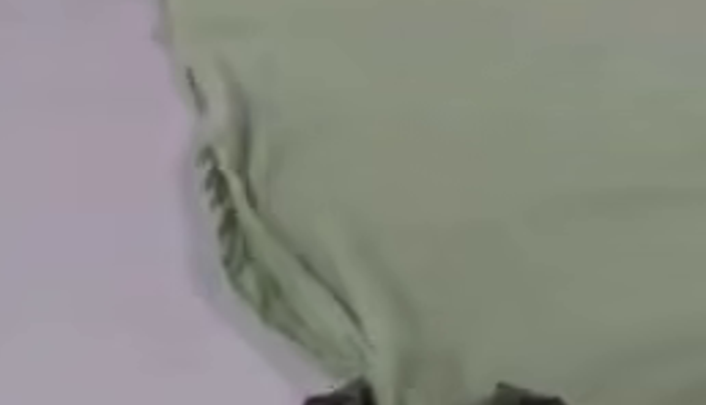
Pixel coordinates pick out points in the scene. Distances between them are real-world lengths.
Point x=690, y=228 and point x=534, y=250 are 5.0 centimeters apart.
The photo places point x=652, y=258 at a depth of 26.8 centimeters.
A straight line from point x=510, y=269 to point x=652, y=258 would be 4.4 centimeters long.
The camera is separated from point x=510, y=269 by 26.4 centimeters.
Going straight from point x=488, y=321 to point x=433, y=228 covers 3.6 centimeters.
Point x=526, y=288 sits 25.9 centimeters from the camera.
